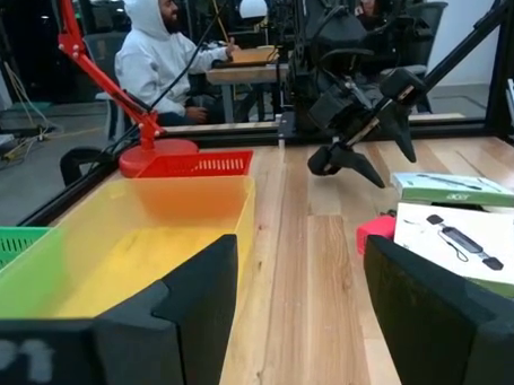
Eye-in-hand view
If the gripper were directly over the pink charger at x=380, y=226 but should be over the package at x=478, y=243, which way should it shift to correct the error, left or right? right
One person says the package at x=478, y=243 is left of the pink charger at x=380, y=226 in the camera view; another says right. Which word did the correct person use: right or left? right
